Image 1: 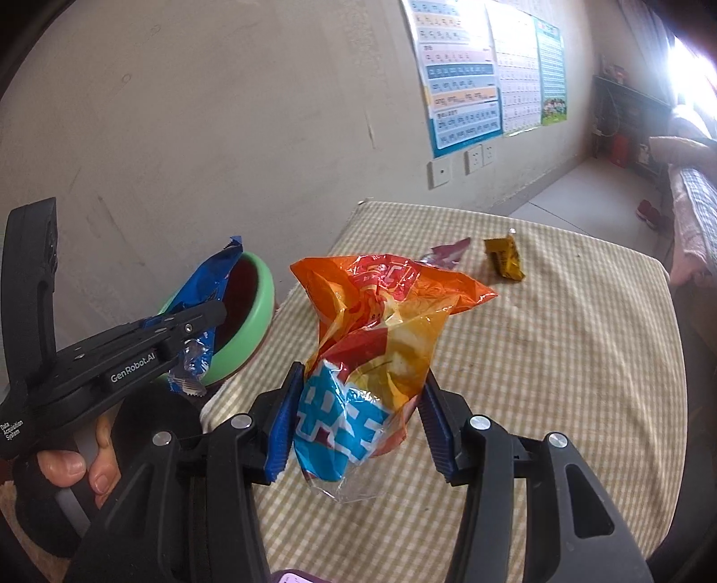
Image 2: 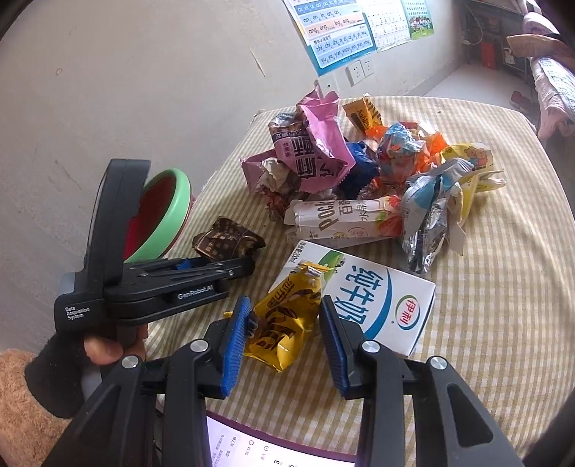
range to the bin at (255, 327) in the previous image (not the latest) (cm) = 31.8
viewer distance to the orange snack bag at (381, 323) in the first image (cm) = 10.2
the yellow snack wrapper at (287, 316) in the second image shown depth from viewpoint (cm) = 11.2
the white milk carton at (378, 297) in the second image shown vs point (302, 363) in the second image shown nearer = white milk carton at (378, 297) in the second image shown
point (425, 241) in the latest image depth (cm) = 14.6
